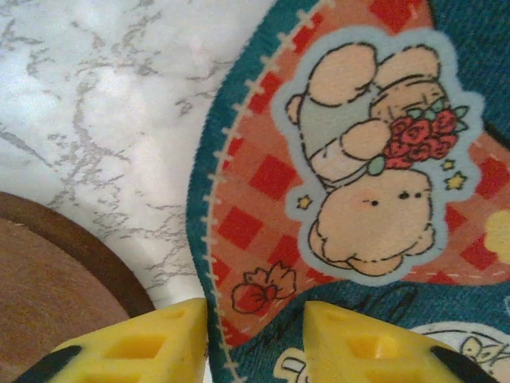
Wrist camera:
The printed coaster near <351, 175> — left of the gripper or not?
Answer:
no
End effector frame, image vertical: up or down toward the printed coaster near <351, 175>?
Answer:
up
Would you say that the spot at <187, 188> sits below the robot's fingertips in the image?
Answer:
no
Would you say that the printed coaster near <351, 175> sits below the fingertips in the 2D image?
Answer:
no
